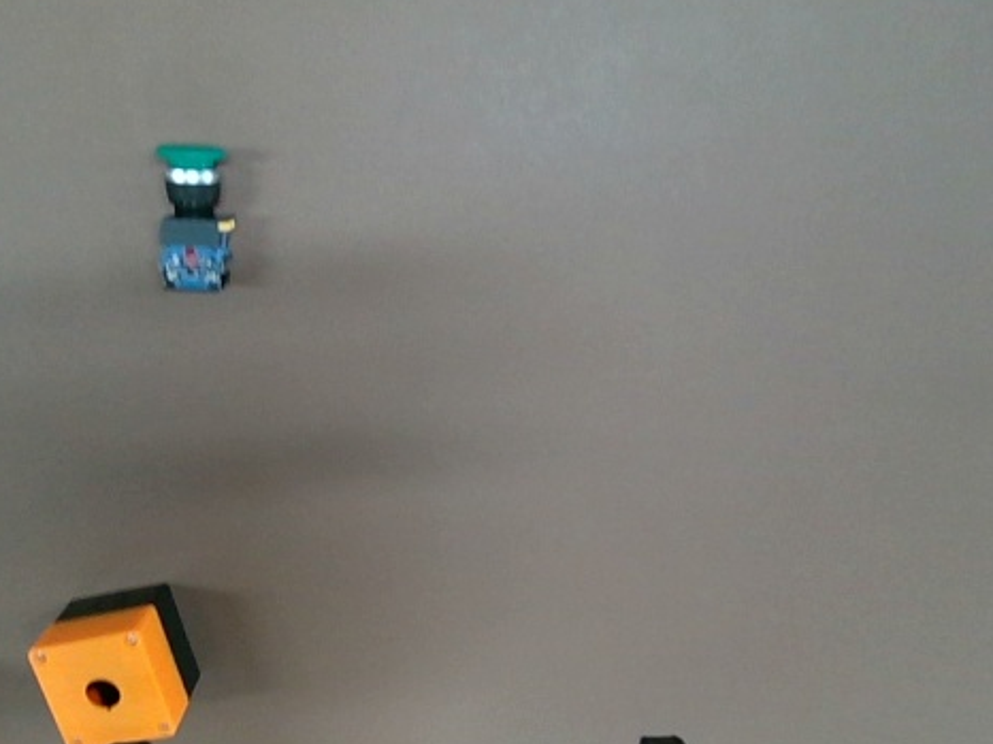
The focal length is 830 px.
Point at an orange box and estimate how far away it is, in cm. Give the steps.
Position in the image: (109, 672)
Edges: (44, 692), (178, 666)
Apparent size = √((178 − 44)² + (692 − 666)²) = 136 px
Physical size ≈ 8.1 cm
Distance = focal length × physical size / apparent size = 830 × 8.1 / 136 = 49.4 cm
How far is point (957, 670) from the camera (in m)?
0.60
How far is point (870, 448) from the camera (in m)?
0.54
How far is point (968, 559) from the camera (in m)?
0.57
